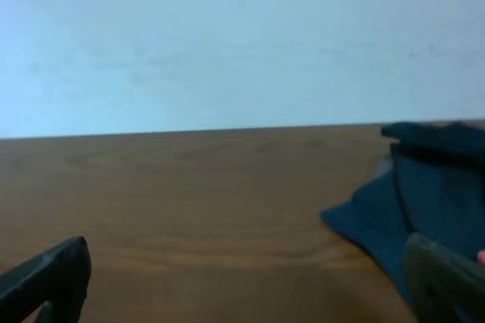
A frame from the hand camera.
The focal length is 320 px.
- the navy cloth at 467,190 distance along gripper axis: 7.9 in
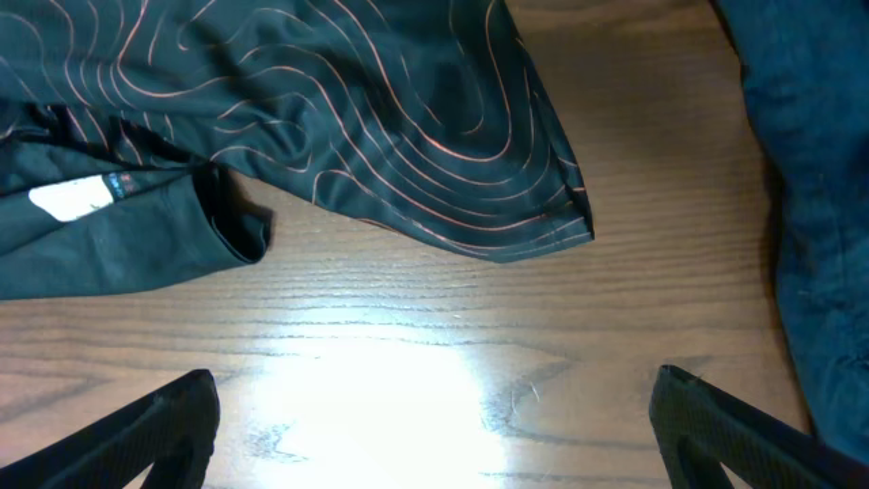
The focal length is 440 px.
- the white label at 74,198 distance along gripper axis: 6.5 in
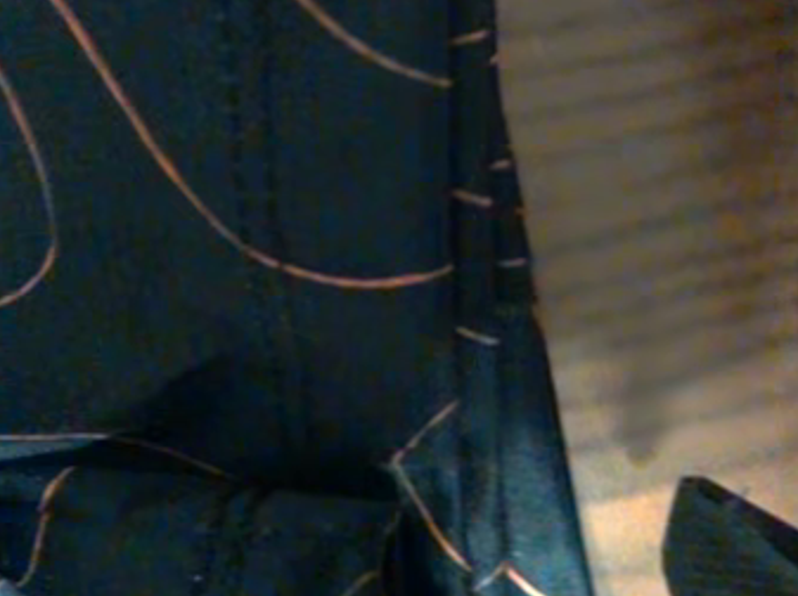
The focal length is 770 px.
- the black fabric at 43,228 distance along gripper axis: 0.3 in
